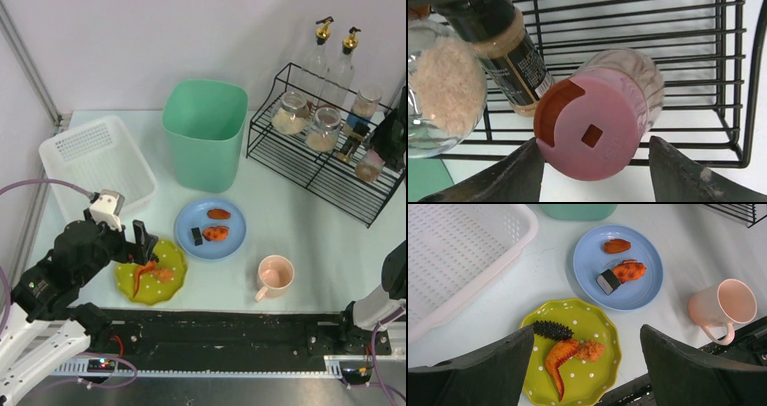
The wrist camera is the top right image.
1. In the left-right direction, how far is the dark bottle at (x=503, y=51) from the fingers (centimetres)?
Left: 5.7 cm.
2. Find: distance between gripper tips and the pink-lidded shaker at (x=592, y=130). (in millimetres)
Around 27 mm.
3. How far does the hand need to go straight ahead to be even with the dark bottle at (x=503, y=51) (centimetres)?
Around 5.8 cm.
